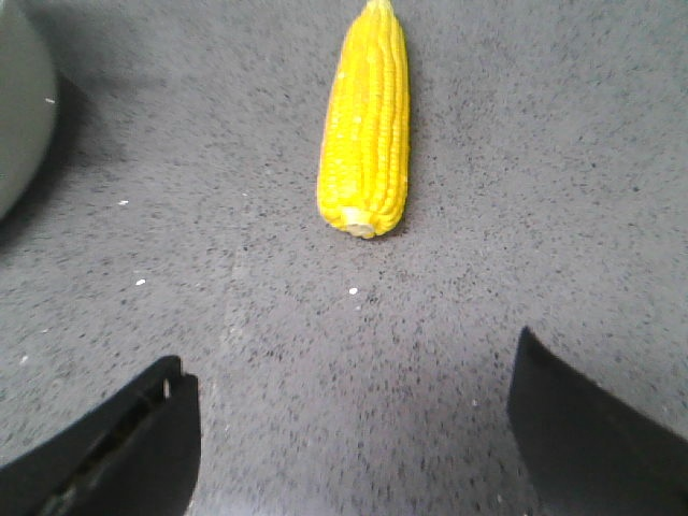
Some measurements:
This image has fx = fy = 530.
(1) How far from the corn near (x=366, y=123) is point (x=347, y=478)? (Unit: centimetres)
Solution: about 18.9 centimetres
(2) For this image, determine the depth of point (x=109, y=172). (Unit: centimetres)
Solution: about 35.7 centimetres
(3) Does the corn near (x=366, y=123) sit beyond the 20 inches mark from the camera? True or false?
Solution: false
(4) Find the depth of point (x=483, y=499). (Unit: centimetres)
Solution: about 25.6 centimetres
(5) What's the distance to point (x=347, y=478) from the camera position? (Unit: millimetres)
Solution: about 265 millimetres
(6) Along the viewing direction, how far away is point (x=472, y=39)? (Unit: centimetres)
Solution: about 38.2 centimetres
